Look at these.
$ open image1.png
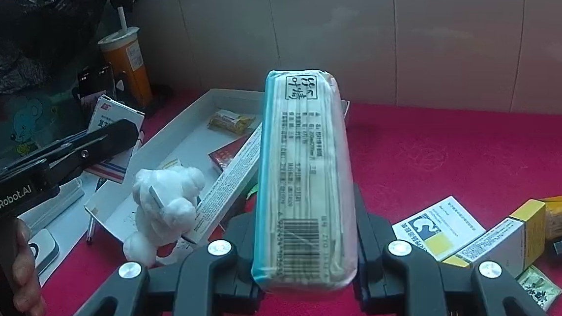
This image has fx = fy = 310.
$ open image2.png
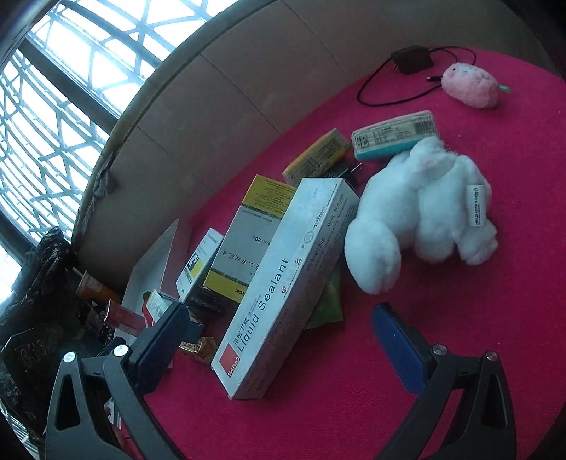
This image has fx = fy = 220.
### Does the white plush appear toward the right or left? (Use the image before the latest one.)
left

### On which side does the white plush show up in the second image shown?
right

